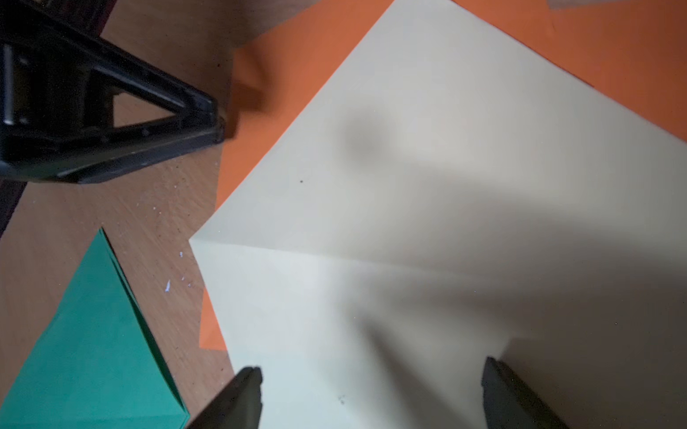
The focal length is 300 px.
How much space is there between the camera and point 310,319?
135 mm

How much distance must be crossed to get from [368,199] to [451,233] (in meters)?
0.039

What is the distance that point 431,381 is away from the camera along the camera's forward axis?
10.4cm

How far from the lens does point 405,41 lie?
0.462 ft

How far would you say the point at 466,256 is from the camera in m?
0.106

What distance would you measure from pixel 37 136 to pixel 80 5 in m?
0.482

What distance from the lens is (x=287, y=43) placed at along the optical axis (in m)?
0.190

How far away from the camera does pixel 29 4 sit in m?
0.115

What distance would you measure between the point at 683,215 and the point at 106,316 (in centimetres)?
31.5

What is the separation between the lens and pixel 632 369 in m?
0.077

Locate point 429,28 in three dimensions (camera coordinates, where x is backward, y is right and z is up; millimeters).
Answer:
(-136, 41, 81)

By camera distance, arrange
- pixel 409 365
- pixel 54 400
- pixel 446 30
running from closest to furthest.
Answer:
pixel 409 365 → pixel 446 30 → pixel 54 400

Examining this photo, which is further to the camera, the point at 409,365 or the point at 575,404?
the point at 409,365

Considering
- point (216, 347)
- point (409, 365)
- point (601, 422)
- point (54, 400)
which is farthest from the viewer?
point (54, 400)

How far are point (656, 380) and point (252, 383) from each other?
0.368ft

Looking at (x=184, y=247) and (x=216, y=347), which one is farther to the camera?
(x=184, y=247)

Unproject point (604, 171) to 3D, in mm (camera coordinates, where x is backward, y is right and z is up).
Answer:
(-89, 84, 13)

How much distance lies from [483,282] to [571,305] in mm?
26

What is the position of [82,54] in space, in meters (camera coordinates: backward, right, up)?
(-0.127, -0.104, 0.060)

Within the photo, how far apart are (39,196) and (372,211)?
17.10 inches

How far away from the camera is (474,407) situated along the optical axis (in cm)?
9.5

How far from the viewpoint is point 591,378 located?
0.081 metres

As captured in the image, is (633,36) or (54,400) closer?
(633,36)
